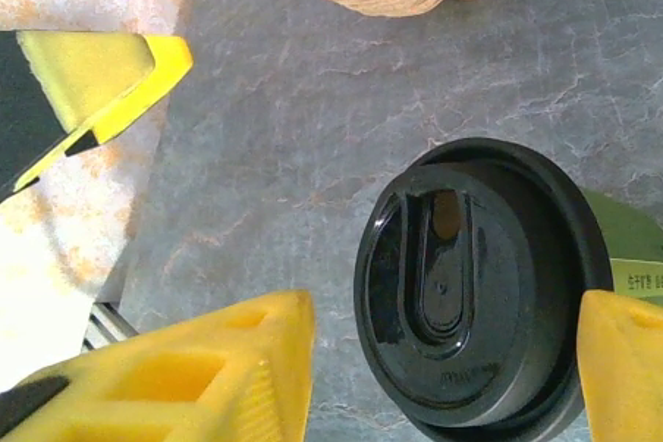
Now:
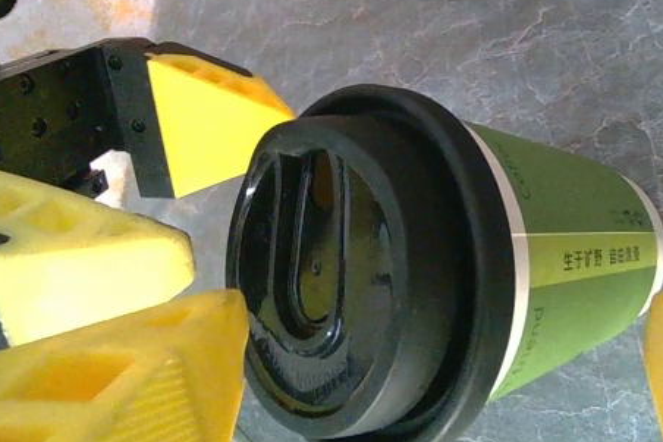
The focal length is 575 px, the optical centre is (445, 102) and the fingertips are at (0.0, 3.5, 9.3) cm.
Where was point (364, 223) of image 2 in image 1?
[490, 250]
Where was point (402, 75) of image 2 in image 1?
[442, 125]
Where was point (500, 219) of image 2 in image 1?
[601, 247]
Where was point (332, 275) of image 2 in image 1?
[459, 293]
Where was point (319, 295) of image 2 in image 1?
[445, 310]
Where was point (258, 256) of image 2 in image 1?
[383, 279]
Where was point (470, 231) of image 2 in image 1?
[579, 256]
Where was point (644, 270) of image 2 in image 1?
out of view
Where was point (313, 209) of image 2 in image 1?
[434, 239]
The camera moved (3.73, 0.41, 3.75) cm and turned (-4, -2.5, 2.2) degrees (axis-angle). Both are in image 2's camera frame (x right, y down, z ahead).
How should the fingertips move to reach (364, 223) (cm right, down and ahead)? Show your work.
Same point in image 1: (490, 250)
Lens distortion: small
Without the rotation = (490, 250) rotated by (4, 2.5, -2.2) degrees = (519, 206)
Disparity in x = 519 − 364 = 155 px
Pixels from centre = 519 − 445 = 74 px
Depth = (focal length × move right − pixels from centre × move ahead) / disparity = (575 × 3.73 − 74 × 3.75) / 155 = (2144.75 − 277.5) / 155 = 1867.25 / 155 = 12.0 cm
Right of the camera = (x − centre x) × depth / focal length = (364 − 445) × 12.0 / 575 = -1.7 cm
Down from the camera = (y − centre y) × depth / focal length = (223 − 102) × 12.0 / 575 = 2.5 cm
From the fingertips = (right, down, depth) − fingertips = (-1.7, 2.5, 12.0) − (0.0, 3.5, 9.3) = (-1.7, -1.0, 2.7) cm
Would closing now pinch that exact spot? no
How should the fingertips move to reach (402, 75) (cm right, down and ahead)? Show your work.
Same point in image 1: (442, 125)
Lens distortion: small
Without the rotation = (442, 125) rotated by (4, 2.5, -2.2) degrees = (467, 84)
Disparity in x = 467 − 402 = 65 px
Pixels from centre = 467 − 445 = 22 px
Depth = (focal length × move right − pixels from centre × move ahead) / disparity = (575 × 3.73 − 22 × 3.75) / 65 = (2144.75 − 82.5) / 65 = 2062.25 / 65 = 31.7 cm
Right of the camera = (x − centre x) × depth / focal length = (402 − 445) × 31.7 / 575 = -2.4 cm
Down from the camera = (y − centre y) × depth / focal length = (75 − 102) × 31.7 / 575 = -1.5 cm
From the fingertips = (right, down, depth) − fingertips = (-2.4, -1.5, 31.7) − (0.0, 3.5, 9.3) = (-2.4, -5.0, 22.4) cm
Would closing now pinch that exact spot? no
